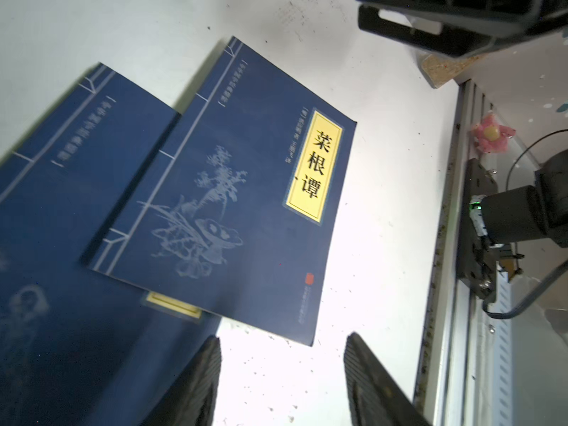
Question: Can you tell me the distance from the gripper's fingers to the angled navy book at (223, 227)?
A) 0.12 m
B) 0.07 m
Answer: B

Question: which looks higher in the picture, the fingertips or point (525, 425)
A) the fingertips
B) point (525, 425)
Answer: A

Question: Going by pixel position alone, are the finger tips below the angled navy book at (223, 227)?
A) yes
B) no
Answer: A

